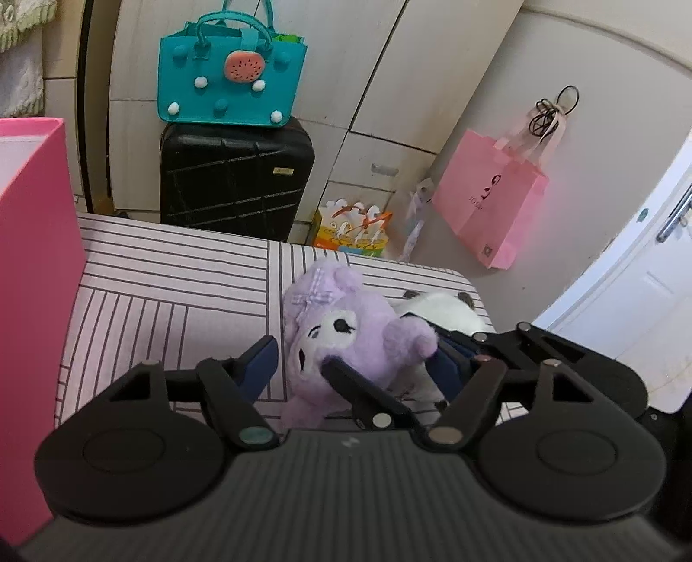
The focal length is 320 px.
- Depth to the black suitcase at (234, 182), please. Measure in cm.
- about 67 centimeters
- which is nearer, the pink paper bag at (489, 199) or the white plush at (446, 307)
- the white plush
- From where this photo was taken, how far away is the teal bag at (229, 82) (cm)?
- about 54 centimeters
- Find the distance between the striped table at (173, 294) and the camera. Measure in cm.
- about 20 centimeters
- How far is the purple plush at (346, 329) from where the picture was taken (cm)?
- about 16 centimeters
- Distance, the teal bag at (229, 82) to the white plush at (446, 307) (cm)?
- about 61 centimeters
